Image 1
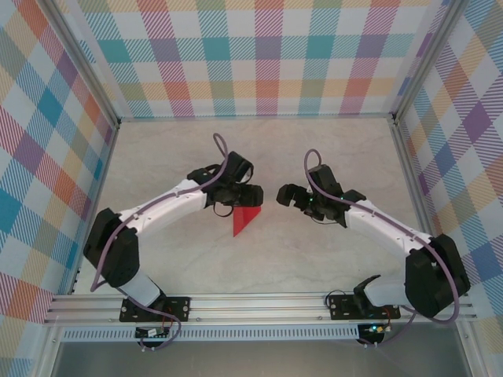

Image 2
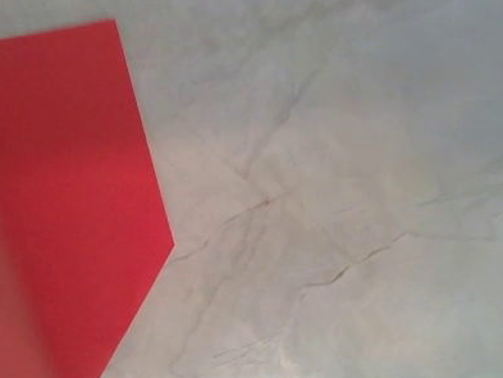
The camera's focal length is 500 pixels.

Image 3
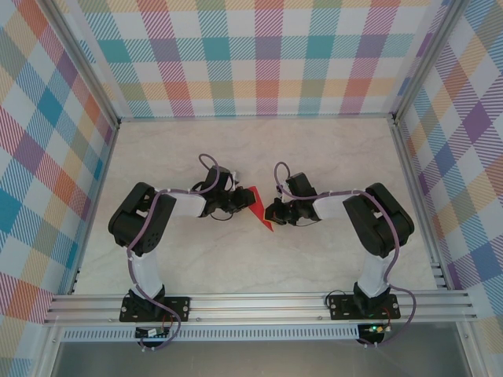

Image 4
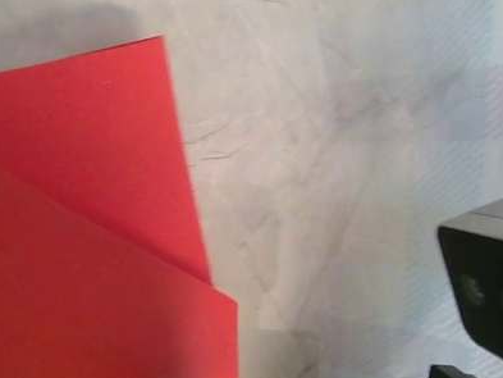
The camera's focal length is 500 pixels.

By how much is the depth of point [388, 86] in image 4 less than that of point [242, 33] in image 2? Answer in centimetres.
4 cm
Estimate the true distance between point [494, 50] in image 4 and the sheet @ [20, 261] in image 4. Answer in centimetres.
34 cm
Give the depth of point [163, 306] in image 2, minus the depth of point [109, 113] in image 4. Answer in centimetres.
13 cm
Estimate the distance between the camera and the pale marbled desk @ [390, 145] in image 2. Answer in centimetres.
27 cm
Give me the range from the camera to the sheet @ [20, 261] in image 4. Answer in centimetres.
7 cm
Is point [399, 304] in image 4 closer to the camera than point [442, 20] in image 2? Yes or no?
yes
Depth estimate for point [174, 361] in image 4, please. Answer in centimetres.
10 cm
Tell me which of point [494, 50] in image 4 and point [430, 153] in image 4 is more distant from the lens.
point [494, 50] in image 4
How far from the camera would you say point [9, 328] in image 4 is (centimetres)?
7 cm
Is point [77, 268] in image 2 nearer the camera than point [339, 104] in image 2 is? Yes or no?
yes
